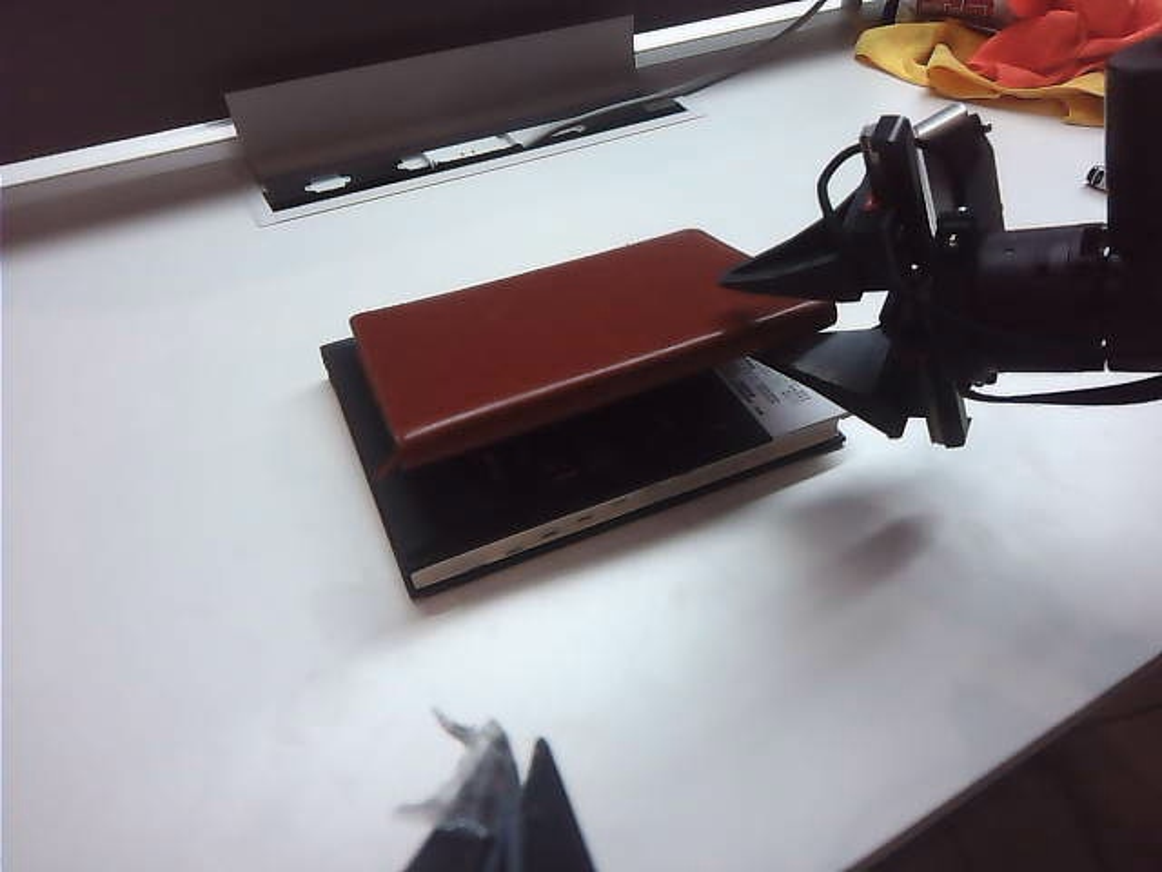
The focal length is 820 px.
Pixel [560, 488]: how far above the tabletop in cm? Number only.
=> 2.3
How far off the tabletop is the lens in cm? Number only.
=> 32.1
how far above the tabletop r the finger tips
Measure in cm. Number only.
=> 22.7
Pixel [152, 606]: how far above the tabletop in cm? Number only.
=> 0.0
